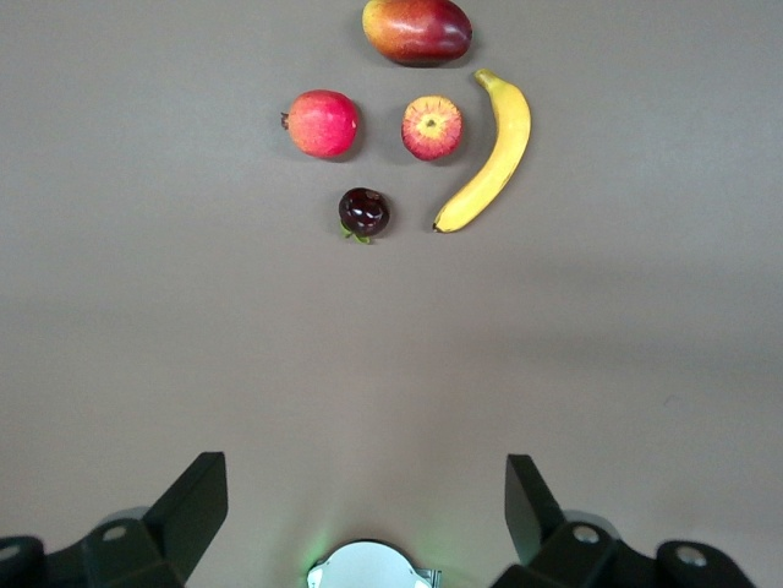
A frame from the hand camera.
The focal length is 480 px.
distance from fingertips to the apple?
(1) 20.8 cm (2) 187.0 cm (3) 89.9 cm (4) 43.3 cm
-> (4)
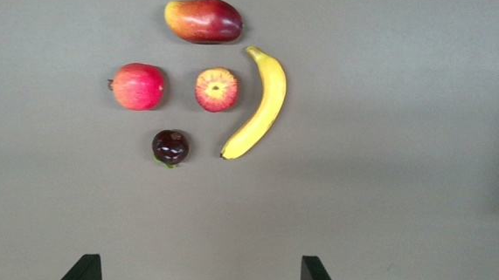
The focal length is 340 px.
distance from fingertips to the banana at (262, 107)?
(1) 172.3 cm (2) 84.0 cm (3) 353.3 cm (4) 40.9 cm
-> (4)
